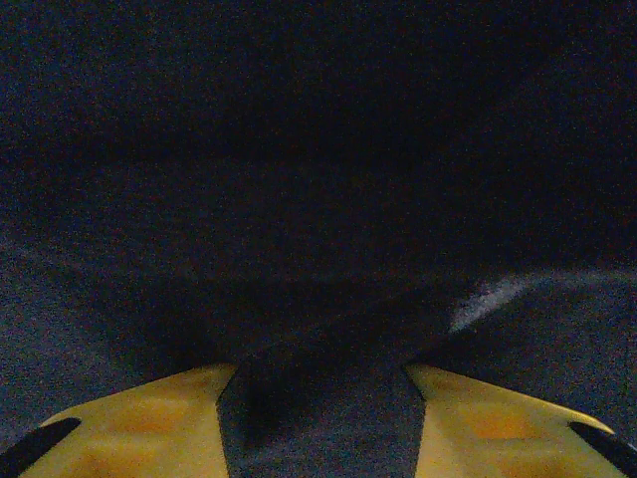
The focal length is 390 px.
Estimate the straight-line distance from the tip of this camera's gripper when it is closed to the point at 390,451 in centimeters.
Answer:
2.8

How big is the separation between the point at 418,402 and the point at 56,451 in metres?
0.061

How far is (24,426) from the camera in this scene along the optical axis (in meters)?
0.097

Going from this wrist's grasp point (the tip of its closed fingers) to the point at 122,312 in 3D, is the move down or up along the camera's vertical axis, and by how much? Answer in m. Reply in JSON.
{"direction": "up", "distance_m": 0.019}

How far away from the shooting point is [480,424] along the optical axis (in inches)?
2.79

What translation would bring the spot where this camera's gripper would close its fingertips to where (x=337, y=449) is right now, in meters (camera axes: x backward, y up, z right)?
(-0.005, -0.020, 0.004)

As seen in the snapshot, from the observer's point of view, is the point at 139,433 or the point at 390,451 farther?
the point at 390,451

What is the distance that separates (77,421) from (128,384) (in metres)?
0.027

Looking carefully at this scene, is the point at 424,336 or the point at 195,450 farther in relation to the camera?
the point at 424,336

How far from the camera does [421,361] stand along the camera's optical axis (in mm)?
86

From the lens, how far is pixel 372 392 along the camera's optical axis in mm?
90

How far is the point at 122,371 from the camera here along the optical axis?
0.288 ft

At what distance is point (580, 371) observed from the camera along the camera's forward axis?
0.289 feet

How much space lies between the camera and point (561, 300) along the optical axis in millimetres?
79

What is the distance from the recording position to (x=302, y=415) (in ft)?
0.306

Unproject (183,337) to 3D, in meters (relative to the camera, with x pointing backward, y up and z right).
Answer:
(-0.083, -0.021, -0.028)

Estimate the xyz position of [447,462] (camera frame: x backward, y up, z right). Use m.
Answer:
(-0.061, -0.035, 0.021)

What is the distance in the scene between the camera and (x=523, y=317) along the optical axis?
0.081 m

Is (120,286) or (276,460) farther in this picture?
(276,460)

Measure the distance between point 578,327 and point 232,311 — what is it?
0.238 ft

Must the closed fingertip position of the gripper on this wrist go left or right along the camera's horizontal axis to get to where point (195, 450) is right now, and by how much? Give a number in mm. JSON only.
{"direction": "left", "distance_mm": 21}

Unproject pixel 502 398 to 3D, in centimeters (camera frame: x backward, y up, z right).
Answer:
(-7.2, -3.0, 3.4)

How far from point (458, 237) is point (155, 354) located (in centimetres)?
6.8
